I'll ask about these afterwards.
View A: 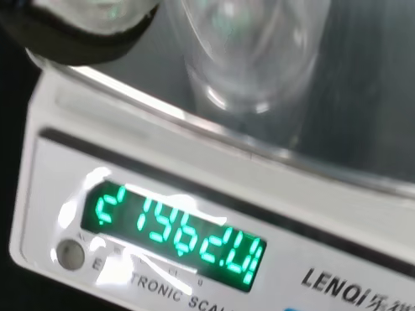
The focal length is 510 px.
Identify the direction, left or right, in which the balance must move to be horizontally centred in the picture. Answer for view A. Left
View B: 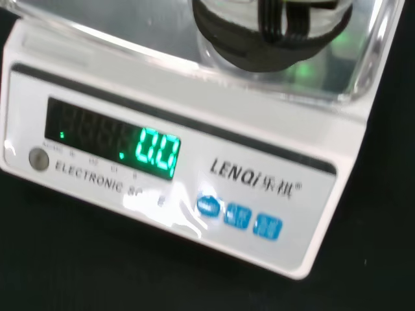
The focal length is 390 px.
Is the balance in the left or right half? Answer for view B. Left
